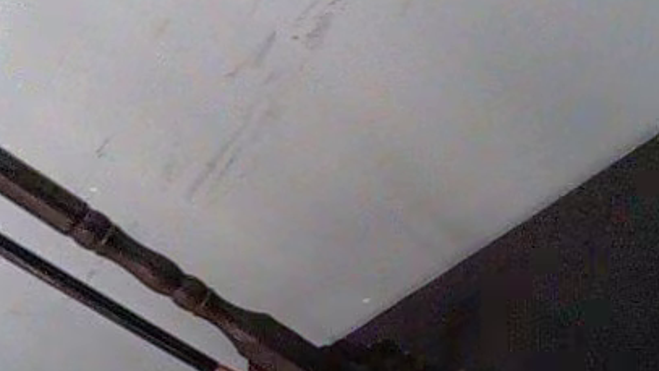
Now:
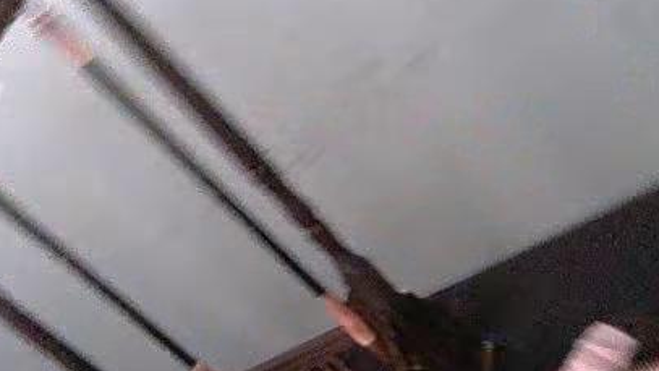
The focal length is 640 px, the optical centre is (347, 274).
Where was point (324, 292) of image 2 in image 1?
[218, 366]
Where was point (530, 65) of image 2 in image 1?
[460, 13]
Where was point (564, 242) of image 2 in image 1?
[541, 225]
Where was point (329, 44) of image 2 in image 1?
[206, 27]
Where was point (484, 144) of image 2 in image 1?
[424, 121]
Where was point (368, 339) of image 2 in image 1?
out of view
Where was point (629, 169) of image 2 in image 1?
[608, 124]
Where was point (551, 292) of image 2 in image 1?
[531, 294]
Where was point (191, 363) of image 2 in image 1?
out of view
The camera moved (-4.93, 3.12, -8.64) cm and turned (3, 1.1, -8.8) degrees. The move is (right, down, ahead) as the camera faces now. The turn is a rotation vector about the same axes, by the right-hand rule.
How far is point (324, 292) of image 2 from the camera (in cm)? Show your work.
In image 1: (218, 366)
Lens distortion: small
Corrected for the turn = (218, 366) rotated by (-3, -1.1, 8.8) degrees = (189, 379)
Shift in x = 189 − 324 = -135 px
Pixels from centre = 189 − 347 = -158 px
Depth = (focal length × move right − pixels from centre × move ahead) / shift = (640 × (-4.93) − (-158) × (-8.64)) / (-135) = (-3155.2 − 1365.12) / (-135) = -4520.32 / (-135) = 33.5 cm
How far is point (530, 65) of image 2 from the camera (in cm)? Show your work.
In image 1: (460, 13)
Lens distortion: small
Corrected for the turn = (460, 13) rotated by (-3, -1.1, 8.8) degrees = (481, 71)
Shift in x = 481 − 530 = -49 px
Pixels from centre = 481 − 347 = 134 px
Depth = (focal length × move right − pixels from centre × move ahead) / shift = (640 × (-4.93) − 134 × (-8.64)) / (-49) = (-3155.2 − (-1157.76)) / (-49) = -1997.44 / (-49) = 40.8 cm
